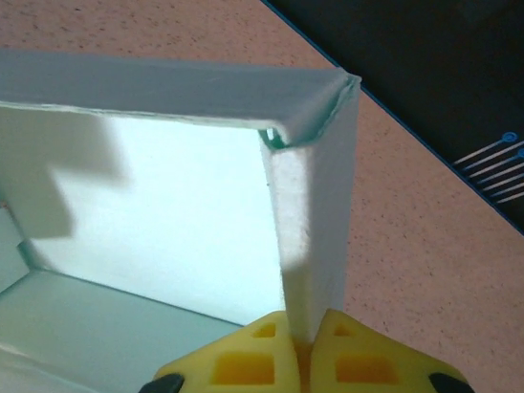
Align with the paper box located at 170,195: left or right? left
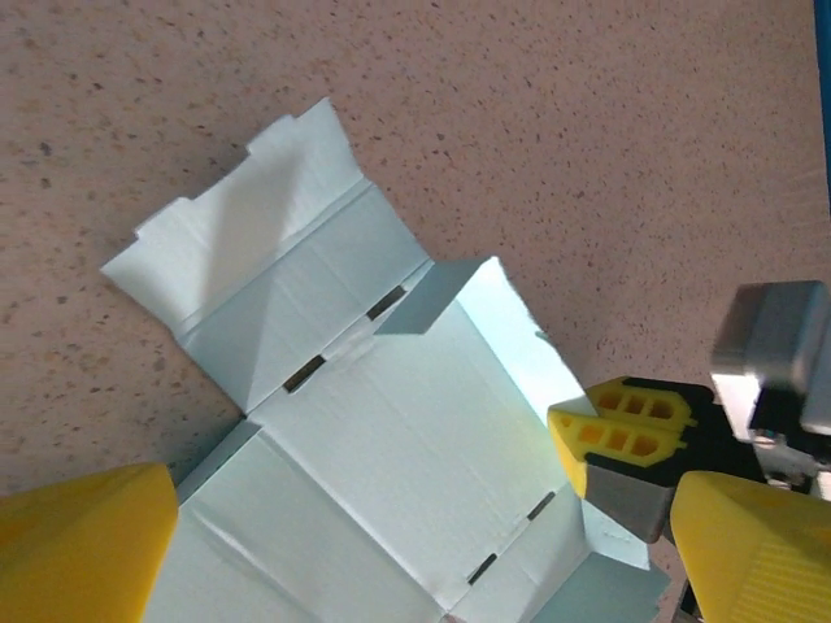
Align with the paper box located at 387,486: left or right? left
